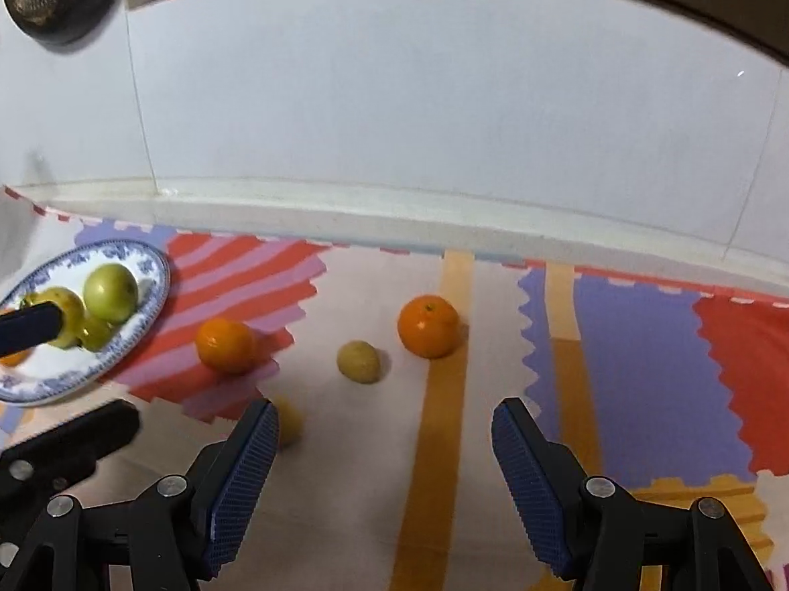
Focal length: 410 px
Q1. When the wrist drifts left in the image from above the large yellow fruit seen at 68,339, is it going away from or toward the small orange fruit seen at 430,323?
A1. Away from

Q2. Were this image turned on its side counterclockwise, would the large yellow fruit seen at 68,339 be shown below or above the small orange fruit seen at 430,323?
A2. Below

